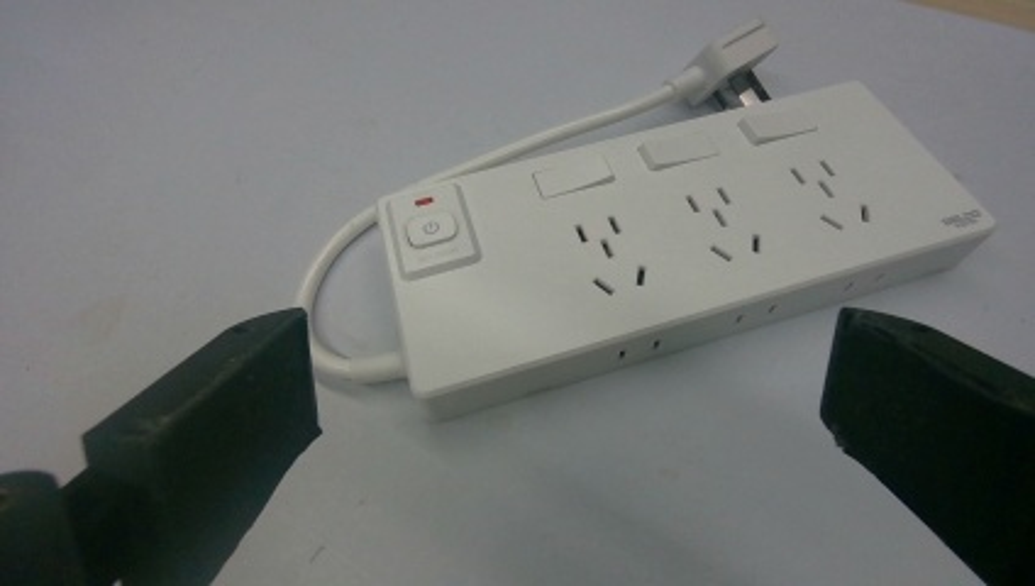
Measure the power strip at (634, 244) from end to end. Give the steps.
Real size ≈ 20.9 cm
Endpoints: (400, 312), (932, 159)
Size in pixels = √((932 - 400)² + (312 - 159)²) = 554 px
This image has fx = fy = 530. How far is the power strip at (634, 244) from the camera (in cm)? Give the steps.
Depth = focal length × real size / size in pixels = 530 × 20.9 / 554 = 20.0 cm
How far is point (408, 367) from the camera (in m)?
0.170
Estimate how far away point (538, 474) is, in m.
0.173
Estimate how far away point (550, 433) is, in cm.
18.0
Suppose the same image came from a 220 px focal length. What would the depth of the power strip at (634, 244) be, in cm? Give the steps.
Depth = focal length × real size / size in pixels = 220 × 20.9 / 554 = 8.3 cm
